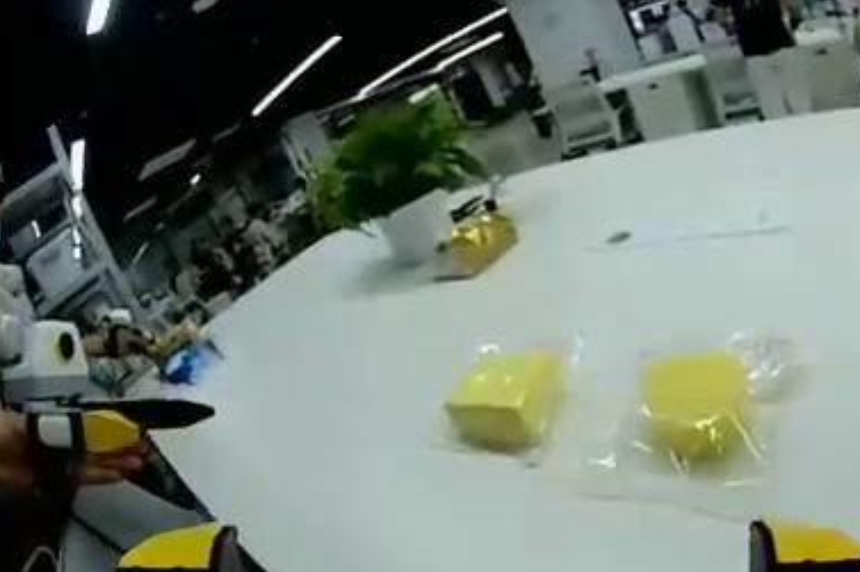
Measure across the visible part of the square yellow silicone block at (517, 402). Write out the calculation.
Physical size ≈ 9.6 cm
Opposite edges: (448, 402), (557, 402)
Size in the image = 557 − 448 = 109 px
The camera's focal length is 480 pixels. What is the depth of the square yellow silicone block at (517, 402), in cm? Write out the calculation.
Distance = focal length × physical size / size in the image = 480 × 9.6 / 109 = 42.3 cm
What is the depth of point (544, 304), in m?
0.604
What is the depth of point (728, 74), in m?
2.633
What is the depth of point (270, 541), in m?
0.408
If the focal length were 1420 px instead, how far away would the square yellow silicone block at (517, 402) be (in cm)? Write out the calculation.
Distance = focal length × physical size / size in the image = 1420 × 9.6 / 109 = 125.1 cm
